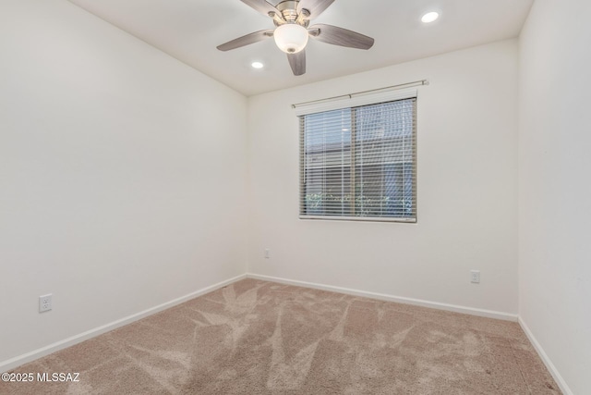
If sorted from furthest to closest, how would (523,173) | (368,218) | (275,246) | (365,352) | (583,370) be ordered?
(275,246) > (368,218) > (523,173) > (365,352) > (583,370)

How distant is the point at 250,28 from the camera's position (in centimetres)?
238

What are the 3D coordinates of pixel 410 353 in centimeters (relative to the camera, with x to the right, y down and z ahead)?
(84, 114, 201)

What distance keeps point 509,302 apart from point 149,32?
412cm

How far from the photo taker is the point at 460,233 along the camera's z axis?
108 inches

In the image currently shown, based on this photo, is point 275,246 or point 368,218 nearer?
point 368,218

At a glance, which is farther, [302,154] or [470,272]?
[302,154]

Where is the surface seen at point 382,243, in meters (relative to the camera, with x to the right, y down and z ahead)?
(0.98, 0.52, 3.10)

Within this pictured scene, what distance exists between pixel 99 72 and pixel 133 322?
219 cm

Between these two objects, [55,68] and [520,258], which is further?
[520,258]

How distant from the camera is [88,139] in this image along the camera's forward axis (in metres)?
2.23

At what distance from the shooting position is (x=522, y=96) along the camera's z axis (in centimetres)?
241

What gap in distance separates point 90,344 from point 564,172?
343 cm

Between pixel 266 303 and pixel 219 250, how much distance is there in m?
0.98

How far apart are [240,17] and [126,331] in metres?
2.78

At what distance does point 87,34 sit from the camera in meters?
2.22

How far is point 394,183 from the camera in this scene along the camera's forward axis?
10.1 ft

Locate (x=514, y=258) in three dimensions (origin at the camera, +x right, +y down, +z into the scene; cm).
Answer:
(202, 56, 255)

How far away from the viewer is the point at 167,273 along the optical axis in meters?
2.88

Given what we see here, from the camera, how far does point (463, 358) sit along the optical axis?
196 centimetres

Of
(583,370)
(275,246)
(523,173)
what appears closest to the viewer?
(583,370)

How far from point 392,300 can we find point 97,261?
113 inches

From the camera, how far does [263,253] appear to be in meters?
3.87
